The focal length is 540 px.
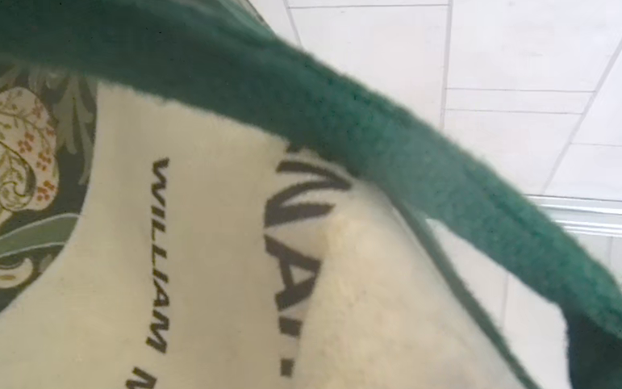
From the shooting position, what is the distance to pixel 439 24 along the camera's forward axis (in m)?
0.466

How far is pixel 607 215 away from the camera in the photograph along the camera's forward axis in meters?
0.692

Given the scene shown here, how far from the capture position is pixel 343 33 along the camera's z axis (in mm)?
500

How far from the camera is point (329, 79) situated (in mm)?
70

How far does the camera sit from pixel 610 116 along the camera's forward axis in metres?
0.530

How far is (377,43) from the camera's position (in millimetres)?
502
